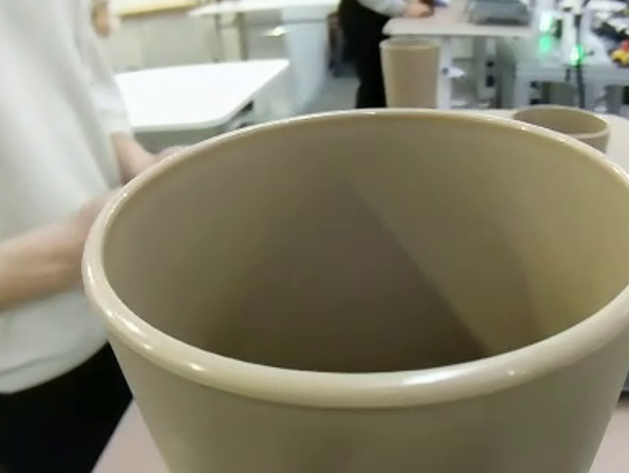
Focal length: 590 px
In this image, the depth of the point at (301, 52) is roughly 401.1 cm.
In this image, the depth of the point at (138, 247) is roughly 9.2 cm.
In this image, the depth of the point at (512, 151) is roughly 10.3 cm.
In this image, the depth of the point at (402, 408) is roughly 5.2 cm.
In this image, the depth of the point at (64, 177) is roughly 54.9 cm.
In this image, the depth of the point at (408, 355) is roughly 13.3 cm.
The segment joining the point at (195, 44) and the point at (64, 177) has a length of 340.9 cm.
The camera's distance to the point at (195, 44) comes out to 369.6 cm.
